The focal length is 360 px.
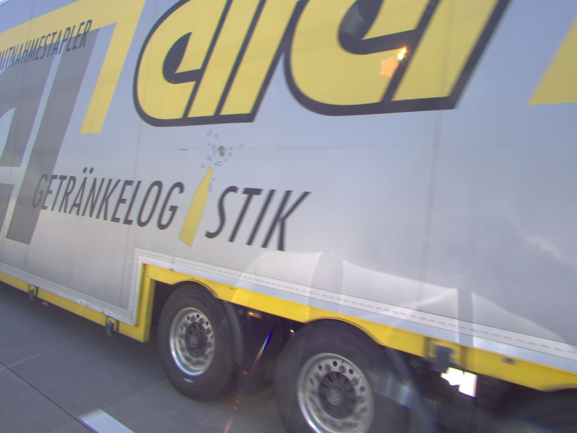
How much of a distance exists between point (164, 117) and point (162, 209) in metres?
0.78

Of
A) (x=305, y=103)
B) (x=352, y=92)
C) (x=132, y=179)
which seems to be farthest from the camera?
(x=132, y=179)

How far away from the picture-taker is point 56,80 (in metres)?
4.35

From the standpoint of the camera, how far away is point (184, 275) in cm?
286

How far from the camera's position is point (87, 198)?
3804mm

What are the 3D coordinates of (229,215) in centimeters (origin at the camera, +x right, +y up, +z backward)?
(-43, 0, -268)

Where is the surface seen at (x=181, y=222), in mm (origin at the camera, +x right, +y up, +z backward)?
(-865, -47, -2975)

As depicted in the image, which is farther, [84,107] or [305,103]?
[84,107]

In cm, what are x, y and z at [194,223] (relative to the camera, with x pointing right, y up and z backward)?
(-74, -6, -286)

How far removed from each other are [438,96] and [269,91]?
1.19 meters

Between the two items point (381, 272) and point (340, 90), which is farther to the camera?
point (340, 90)

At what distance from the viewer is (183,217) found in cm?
293

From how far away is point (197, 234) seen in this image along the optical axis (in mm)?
2777

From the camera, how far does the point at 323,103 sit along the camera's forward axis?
2.23 m

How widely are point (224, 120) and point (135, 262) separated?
1483mm

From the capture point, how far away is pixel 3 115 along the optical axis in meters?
5.10

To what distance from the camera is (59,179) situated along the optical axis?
4116 mm

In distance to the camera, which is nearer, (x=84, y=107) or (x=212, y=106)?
(x=212, y=106)

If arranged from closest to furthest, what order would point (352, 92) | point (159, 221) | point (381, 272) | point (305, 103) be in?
point (381, 272) → point (352, 92) → point (305, 103) → point (159, 221)

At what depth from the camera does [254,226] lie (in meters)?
2.51

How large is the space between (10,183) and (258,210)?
404cm

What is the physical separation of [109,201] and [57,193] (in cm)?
101

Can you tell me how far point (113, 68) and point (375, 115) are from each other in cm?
289
